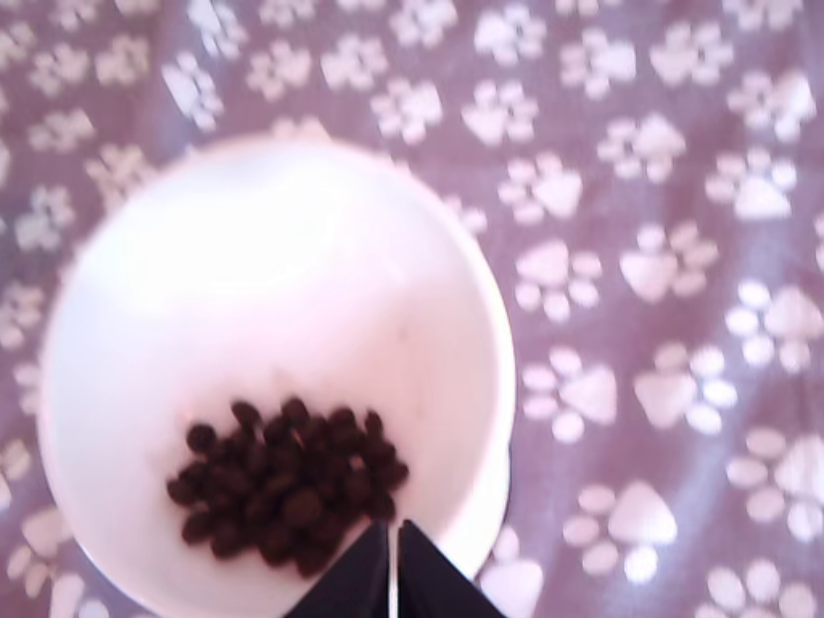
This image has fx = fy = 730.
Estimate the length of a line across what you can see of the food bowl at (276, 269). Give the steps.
Actual span ≈ 13.0 cm
Edges: (41, 445), (505, 315)
Apparent span = √((505 - 41)² + (445 - 315)²) = 482 px
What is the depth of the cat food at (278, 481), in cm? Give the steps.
Actual span ≈ 6.5 cm
Edges: (187, 464), (394, 503)
Apparent span = √((394 - 187)² + (503 - 464)²) = 211 px
Distance from the camera = focal length × actual span / apparent span = 730 × 6.5 / 211 = 22.5 cm
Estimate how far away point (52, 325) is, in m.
0.205
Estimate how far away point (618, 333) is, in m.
0.253
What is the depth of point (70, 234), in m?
0.326
